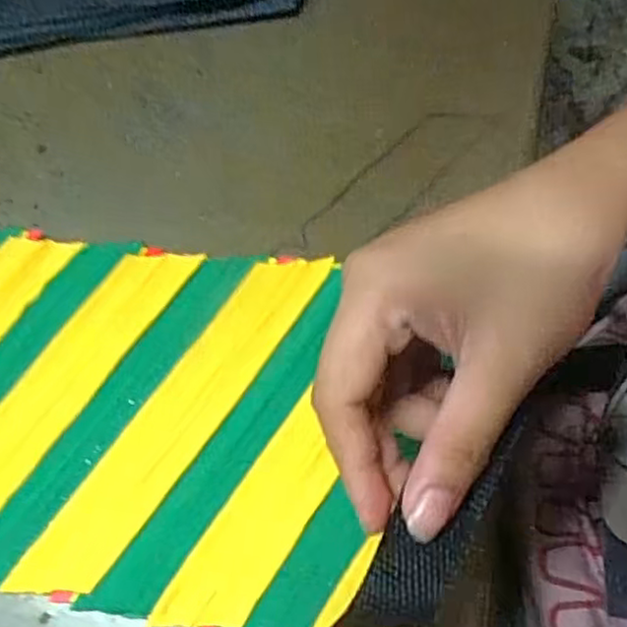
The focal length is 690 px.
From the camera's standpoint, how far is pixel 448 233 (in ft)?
0.66

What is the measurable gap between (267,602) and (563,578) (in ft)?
0.59

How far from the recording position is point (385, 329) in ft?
0.65

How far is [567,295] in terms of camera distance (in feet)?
0.65

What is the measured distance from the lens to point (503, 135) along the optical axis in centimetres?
33.4

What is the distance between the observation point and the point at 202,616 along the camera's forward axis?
0.830 feet

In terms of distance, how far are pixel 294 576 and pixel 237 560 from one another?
22mm

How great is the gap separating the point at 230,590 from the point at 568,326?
15.5cm

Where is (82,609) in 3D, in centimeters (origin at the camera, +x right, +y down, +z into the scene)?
(-8.6, 11.0, 25.4)

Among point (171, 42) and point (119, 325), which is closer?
point (119, 325)

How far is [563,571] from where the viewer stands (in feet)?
1.18

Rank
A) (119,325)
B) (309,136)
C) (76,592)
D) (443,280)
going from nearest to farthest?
(443,280)
(76,592)
(119,325)
(309,136)

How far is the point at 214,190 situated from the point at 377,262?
0.529ft

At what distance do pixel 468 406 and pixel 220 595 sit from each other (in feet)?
0.40

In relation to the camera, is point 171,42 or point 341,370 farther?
point 171,42

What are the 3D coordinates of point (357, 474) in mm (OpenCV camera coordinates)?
(13, 48, 207)

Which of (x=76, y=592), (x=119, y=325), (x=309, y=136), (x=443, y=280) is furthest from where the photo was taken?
(x=309, y=136)

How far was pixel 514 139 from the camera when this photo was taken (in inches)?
13.02

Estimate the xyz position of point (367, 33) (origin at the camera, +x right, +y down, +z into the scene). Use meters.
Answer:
(0.029, -0.150, 0.371)

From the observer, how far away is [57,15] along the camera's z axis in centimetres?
36.8

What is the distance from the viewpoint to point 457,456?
206mm

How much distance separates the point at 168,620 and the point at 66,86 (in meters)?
0.27

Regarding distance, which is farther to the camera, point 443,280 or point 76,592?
point 76,592
